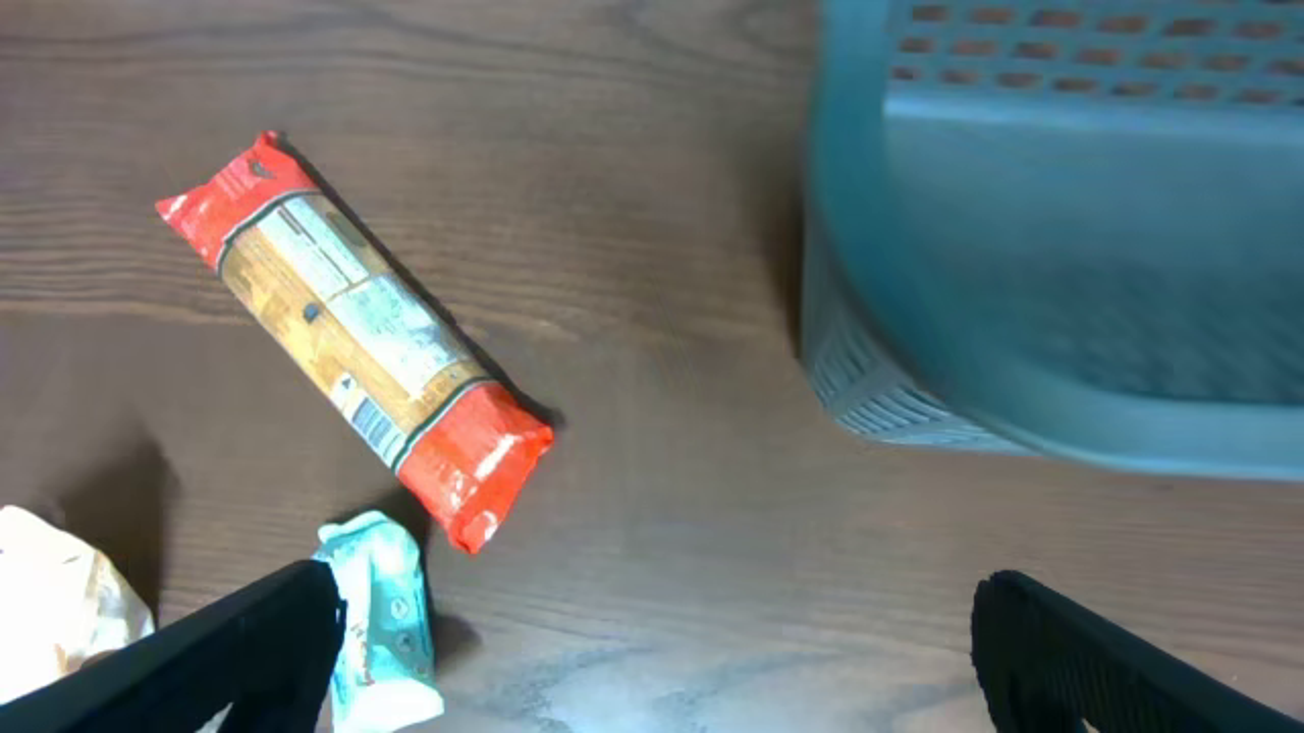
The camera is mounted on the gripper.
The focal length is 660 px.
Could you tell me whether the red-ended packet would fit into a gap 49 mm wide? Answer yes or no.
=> no
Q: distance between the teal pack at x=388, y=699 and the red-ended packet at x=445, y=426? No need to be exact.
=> Estimated: 141 mm.
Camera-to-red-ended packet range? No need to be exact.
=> The red-ended packet sits about 376 mm away.
